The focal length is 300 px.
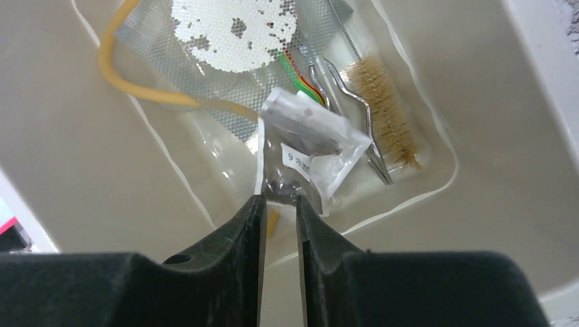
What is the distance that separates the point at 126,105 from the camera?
0.702 feet

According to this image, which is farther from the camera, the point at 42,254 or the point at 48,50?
the point at 48,50

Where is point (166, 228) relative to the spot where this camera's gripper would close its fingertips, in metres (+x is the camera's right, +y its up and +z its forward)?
(-0.074, -0.022, 0.038)

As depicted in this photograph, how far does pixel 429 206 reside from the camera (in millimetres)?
193

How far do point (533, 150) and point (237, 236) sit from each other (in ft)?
0.390

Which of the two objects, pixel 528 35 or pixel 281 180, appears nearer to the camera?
pixel 528 35

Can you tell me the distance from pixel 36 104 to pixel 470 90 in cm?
22.3

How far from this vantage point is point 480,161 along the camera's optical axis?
6.45 inches

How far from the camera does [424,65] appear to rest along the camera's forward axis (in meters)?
0.173

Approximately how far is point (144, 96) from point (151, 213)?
3.27 inches

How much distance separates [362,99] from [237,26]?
10.2cm

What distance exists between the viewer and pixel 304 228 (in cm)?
10.2

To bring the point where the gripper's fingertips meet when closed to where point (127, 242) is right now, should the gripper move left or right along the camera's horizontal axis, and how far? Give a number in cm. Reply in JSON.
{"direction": "left", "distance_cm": 8.4}

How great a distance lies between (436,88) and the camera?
17.5cm

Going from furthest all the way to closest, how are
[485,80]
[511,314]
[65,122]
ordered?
[65,122]
[485,80]
[511,314]

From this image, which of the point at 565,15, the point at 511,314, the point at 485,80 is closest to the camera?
the point at 511,314

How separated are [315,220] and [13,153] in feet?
0.463

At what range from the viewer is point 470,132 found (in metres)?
0.162

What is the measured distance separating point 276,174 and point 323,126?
39 millimetres

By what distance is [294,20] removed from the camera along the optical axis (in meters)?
0.203

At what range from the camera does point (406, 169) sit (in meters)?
0.227

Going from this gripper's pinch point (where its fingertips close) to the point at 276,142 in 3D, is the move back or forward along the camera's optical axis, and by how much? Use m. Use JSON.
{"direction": "forward", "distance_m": 0.021}

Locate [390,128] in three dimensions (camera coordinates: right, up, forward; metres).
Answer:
(0.074, 0.027, 0.220)

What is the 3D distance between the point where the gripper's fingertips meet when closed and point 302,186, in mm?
28

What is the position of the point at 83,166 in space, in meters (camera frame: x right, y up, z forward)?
(-0.115, -0.001, 0.162)

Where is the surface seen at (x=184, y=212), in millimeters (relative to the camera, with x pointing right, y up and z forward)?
(-76, -34, 209)

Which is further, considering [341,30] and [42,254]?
[341,30]
